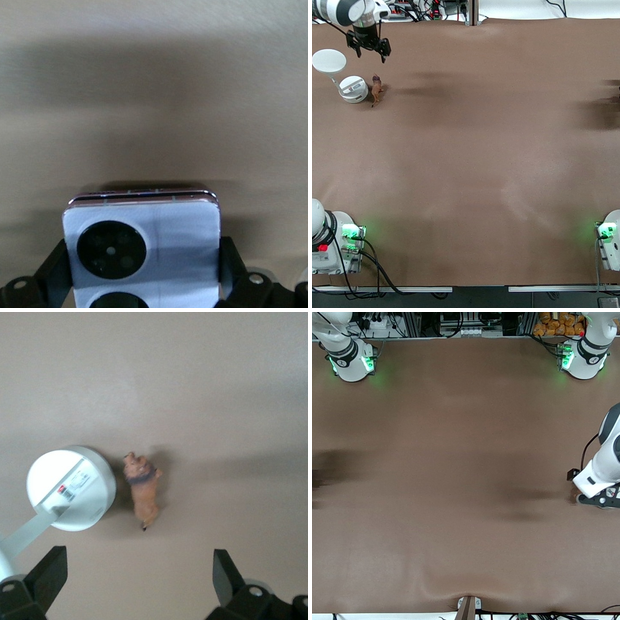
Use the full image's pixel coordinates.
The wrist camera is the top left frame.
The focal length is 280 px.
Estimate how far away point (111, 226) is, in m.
0.125
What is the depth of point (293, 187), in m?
0.140
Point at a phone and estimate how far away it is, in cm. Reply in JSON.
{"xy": [141, 254], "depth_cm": 12.9}
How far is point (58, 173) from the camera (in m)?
0.144
